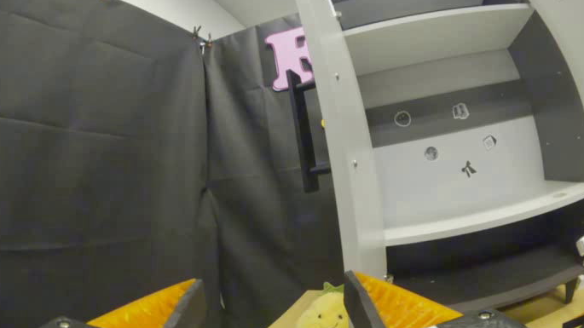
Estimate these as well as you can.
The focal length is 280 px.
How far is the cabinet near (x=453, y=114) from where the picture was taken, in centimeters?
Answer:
The camera is 64.8 cm from the cabinet near (x=453, y=114).
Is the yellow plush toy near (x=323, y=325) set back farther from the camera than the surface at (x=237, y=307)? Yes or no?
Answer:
no
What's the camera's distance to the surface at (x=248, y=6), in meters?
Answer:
It's 2.598 m away.
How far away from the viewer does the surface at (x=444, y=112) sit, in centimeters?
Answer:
About 65.8 cm from the camera.
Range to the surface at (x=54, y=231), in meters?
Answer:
I'd say 0.552 m.
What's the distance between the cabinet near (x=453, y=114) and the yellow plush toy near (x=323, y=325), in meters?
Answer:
I get 0.726 m.
